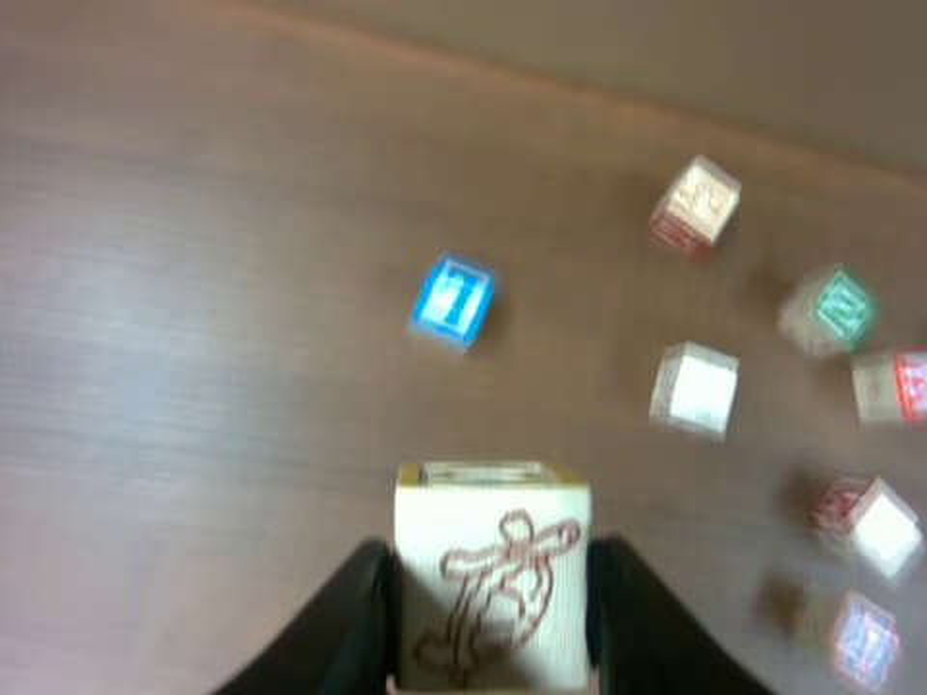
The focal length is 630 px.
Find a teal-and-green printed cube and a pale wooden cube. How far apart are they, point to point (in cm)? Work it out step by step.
Teal-and-green printed cube: pixel (827, 317), depth ~ 30.9 cm
Pale wooden cube: pixel (900, 377), depth ~ 31.1 cm
Offset in the image plane ~ 4.8 cm
Depth offset = 31.1 - 30.9 = 0.2 cm
Straight-line distance = sqrt(offset in the image plane**2 + depth offset**2) = sqrt(4.8**2 + 0.2**2) = 4.8 cm
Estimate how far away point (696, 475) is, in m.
0.32
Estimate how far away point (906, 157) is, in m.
0.35
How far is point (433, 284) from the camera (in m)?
0.29
